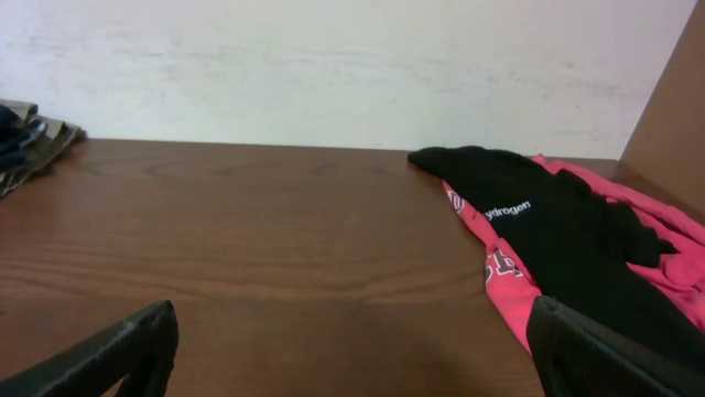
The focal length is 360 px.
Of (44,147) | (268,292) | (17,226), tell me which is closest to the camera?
(268,292)

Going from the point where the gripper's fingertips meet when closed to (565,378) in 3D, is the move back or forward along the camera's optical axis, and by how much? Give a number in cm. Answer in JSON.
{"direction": "back", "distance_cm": 1.7}

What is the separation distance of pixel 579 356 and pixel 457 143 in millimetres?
556

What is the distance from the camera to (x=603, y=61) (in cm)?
53.5

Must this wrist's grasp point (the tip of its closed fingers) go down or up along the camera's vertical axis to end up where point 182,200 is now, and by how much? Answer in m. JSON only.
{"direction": "up", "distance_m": 0.031}

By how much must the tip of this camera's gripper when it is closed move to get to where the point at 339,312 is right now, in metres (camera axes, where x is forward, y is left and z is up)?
(0.212, 0.008, -0.064)

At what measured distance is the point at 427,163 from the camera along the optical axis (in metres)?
0.542

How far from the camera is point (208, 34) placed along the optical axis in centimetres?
50.3

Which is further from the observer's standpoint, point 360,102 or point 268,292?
point 360,102

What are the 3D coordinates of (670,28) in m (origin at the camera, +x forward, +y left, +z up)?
(0.515, -0.466, 0.245)

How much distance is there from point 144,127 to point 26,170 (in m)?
0.165

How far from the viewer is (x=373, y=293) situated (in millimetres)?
328

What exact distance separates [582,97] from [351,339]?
534 millimetres

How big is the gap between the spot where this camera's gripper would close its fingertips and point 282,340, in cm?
20.7

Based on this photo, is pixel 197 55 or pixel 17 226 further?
pixel 197 55

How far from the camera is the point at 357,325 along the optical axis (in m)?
0.296

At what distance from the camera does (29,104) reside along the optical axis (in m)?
0.514

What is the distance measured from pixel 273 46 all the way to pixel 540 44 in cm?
38.9

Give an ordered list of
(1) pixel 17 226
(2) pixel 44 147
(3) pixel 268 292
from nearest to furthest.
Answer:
(3) pixel 268 292
(1) pixel 17 226
(2) pixel 44 147

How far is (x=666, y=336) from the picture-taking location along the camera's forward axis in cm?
27.7

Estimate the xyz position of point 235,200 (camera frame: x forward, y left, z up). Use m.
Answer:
(0.447, 0.143, -0.004)

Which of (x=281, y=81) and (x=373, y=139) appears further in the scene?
(x=373, y=139)

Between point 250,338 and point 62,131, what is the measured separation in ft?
1.591

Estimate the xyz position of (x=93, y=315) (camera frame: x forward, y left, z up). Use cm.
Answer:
(28.7, 20.8, -9.7)

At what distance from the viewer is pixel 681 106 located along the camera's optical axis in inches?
20.56

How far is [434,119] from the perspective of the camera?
574 millimetres

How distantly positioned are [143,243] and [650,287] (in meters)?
0.488
